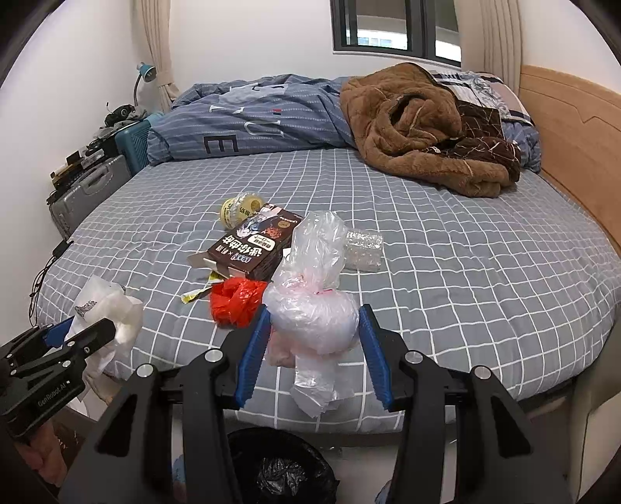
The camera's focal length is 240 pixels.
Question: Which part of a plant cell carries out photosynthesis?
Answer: the chloroplast

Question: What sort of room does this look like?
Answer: a bedroom

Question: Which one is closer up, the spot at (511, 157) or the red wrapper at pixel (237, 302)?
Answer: red wrapper at pixel (237, 302)

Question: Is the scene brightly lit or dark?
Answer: brightly lit

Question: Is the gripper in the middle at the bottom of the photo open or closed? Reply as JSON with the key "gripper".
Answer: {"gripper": "open"}

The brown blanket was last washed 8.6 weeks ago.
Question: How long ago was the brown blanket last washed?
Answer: 8.6 weeks ago

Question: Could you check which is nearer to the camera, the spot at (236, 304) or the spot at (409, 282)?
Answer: spot at (236, 304)

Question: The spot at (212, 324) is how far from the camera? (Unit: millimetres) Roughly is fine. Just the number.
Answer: 301

